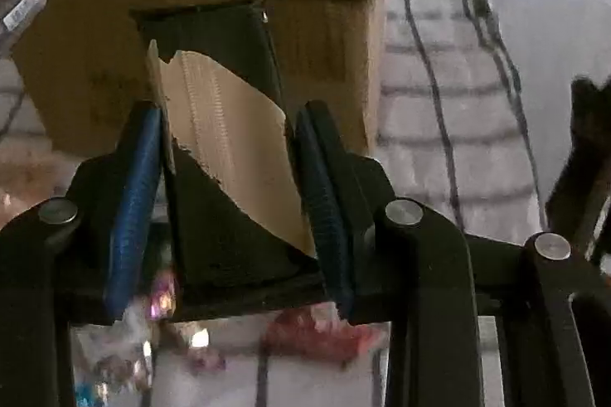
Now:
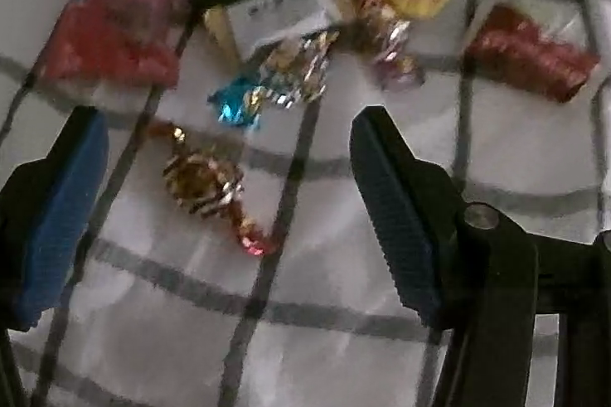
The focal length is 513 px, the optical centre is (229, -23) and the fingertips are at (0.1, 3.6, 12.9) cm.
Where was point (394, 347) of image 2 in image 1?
out of view
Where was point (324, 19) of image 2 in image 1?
[139, 337]
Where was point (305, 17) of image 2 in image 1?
[126, 337]
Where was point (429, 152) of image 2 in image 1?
out of view
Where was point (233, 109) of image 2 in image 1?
[88, 398]
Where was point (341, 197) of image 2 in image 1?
out of view
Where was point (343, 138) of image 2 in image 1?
out of view
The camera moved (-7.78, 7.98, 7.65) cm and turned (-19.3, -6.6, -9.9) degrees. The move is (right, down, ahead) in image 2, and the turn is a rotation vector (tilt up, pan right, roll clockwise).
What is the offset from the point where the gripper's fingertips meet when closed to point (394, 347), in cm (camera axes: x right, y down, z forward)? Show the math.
Match in image 1: out of view, so can't triangulate
Depth ≈ 12.3 cm
Right of the camera ≈ 5.2 cm
Down from the camera ≈ 11.6 cm
From the fingertips = (right, down, depth) - fingertips = (5.2, 11.6, 12.3) - (0.1, 3.6, 12.9) = (5.1, 8.0, -0.6) cm
If I closed now, would that point be between the fingertips? no
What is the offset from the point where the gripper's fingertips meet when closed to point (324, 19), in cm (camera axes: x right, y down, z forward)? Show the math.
Match in image 1: (139, 337)
Lens distortion: too large to triangulate
Depth ≈ 18.7 cm
Right of the camera = (x - centre x) × depth / focal length = (324 - 229) × 18.7 / 513 = 3.5 cm
Down from the camera = (y - centre y) × depth / focal length = (19 - (-23)) × 18.7 / 513 = 1.5 cm
From the fingertips = (right, down, depth) - fingertips = (3.5, 1.5, 18.7) - (0.1, 3.6, 12.9) = (3.4, -2.1, 5.8) cm
If I closed now, would that point be between the fingertips? no
